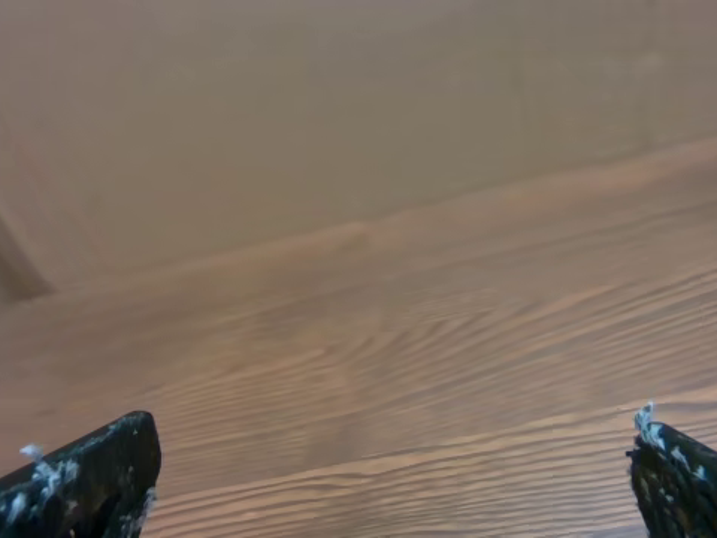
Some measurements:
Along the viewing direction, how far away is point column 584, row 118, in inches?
21.9
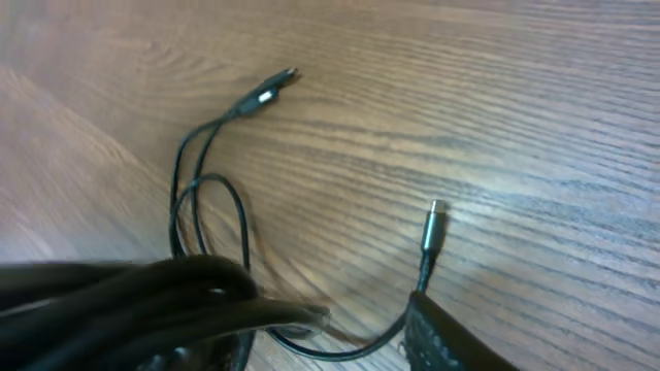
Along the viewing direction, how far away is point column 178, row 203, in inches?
12.2
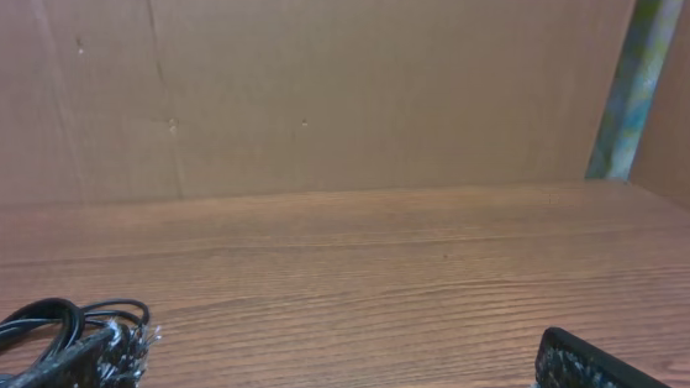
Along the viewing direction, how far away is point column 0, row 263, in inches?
18.1
